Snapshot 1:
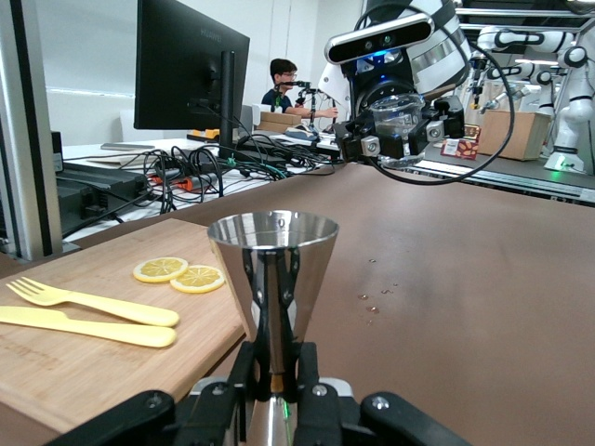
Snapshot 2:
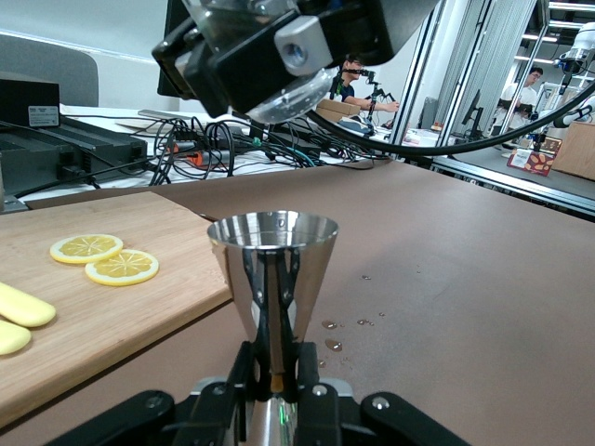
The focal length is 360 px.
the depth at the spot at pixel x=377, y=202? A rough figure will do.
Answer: 78 centimetres.
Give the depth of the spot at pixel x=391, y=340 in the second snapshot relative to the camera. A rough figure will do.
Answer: 34 centimetres.
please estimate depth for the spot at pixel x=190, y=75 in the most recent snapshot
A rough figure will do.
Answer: 19 centimetres.
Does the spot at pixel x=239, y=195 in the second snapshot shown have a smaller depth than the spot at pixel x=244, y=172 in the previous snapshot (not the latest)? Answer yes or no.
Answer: Yes.
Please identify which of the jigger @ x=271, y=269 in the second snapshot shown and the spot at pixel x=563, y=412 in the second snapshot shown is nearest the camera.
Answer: The jigger @ x=271, y=269 in the second snapshot shown.
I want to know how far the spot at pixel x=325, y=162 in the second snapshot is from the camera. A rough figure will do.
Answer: 107 centimetres.
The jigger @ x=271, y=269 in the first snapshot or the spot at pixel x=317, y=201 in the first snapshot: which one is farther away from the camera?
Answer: The spot at pixel x=317, y=201 in the first snapshot.
